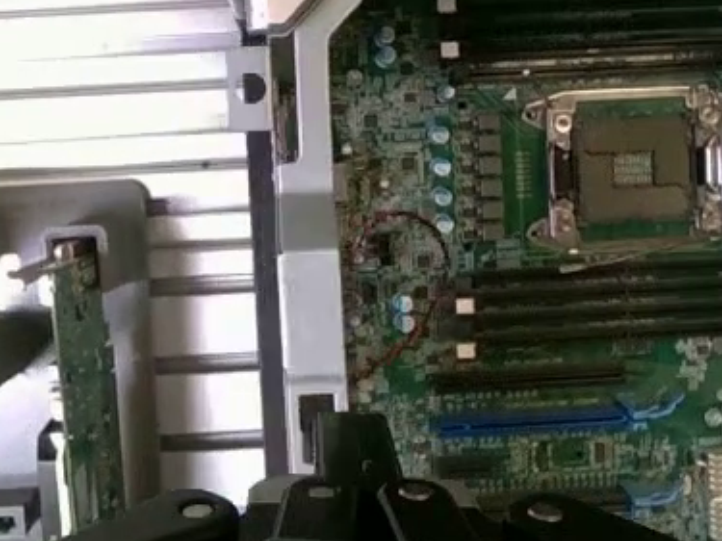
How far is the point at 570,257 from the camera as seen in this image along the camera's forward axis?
0.368 m

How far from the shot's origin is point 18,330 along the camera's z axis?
13.95 inches

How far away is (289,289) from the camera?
207 mm

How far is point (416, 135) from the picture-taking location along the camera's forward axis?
35.7 centimetres

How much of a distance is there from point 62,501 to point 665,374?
28.0cm

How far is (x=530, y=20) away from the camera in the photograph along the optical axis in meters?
0.354

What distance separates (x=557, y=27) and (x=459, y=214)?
9.8 cm

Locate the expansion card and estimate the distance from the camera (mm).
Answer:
(87,384), 317 mm

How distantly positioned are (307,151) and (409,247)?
14.9 cm

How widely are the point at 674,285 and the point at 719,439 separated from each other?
0.079 metres

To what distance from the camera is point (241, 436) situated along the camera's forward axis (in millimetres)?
382

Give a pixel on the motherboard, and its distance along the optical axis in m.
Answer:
(411, 231), 0.362 m

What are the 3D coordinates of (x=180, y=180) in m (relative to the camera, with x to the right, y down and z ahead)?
(-0.089, -0.045, 0.367)

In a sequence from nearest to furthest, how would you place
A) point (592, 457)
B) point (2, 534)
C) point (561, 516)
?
point (561, 516) < point (2, 534) < point (592, 457)

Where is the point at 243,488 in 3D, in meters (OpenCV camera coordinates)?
(-0.060, 0.109, 0.385)

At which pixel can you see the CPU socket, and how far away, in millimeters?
(636,158), 366 millimeters

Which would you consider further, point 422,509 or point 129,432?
point 129,432

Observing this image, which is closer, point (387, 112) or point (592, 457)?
point (387, 112)

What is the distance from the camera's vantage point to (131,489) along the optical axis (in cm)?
37.3

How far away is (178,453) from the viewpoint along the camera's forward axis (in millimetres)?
381
